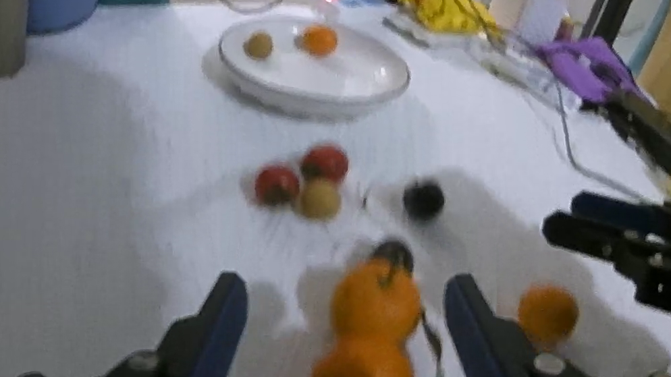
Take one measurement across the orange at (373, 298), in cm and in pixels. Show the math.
True span ≈ 4.0 cm
Endpoints: (333, 294), (421, 304)
Span in pixels = √((421 - 333)² + (304 - 294)²) = 89 px
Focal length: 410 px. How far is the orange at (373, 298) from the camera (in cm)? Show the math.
Depth = focal length × true span / span in pixels = 410 × 4.0 / 89 = 18.4 cm
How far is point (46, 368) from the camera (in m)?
0.133
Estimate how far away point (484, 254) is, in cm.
25.8
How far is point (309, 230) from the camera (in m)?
0.241
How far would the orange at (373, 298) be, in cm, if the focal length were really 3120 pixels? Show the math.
Depth = focal length × true span / span in pixels = 3120 × 4.0 / 89 = 140.2 cm
